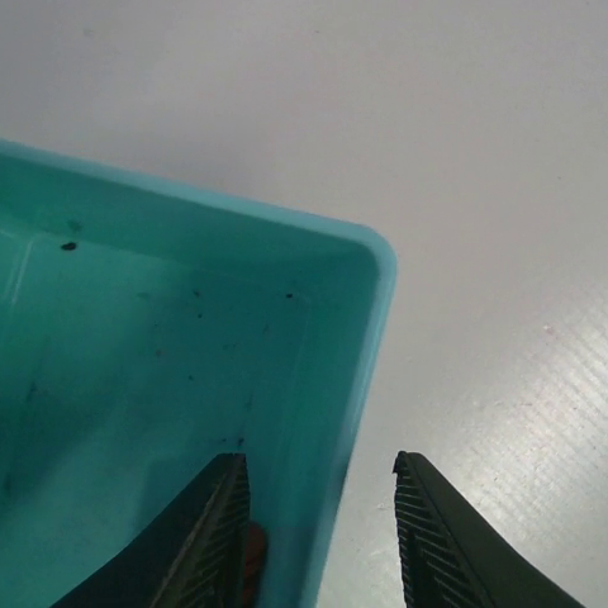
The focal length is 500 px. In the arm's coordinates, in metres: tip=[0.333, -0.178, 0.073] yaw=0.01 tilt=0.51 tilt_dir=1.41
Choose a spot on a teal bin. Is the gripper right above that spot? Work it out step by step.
Teal bin: pixel (165, 209)
Where the gripper would land: (301, 434)
Error right in the image ≈ -0.030 m
Error up in the image ≈ 0.054 m
Image right, in the arm's axes = (cos(yaw), sin(yaw)) = (cos(0.01), sin(0.01)) = (1.000, 0.010)
Image up, in the arm's axes = (-sin(yaw), cos(yaw)) = (-0.010, 1.000)
Move = error right · image right + error up · image up = -0.030 · (1.000, 0.010) + 0.054 · (-0.010, 1.000) = (-0.031, 0.054) m
New position = tip + move = (0.333, -0.178) + (-0.031, 0.054) = (0.302, -0.124) m
Distance to move = √((-0.031)² + 0.054²) = 0.062 m
Lined up (within 0.02 m)? 0.062 ≥ 0.02, so no
